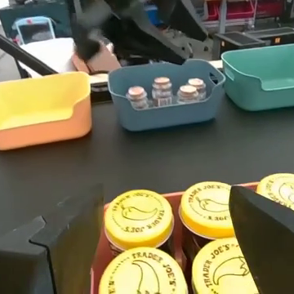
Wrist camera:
the blue tray at (163,110) fingertip range: 36 centimeters.
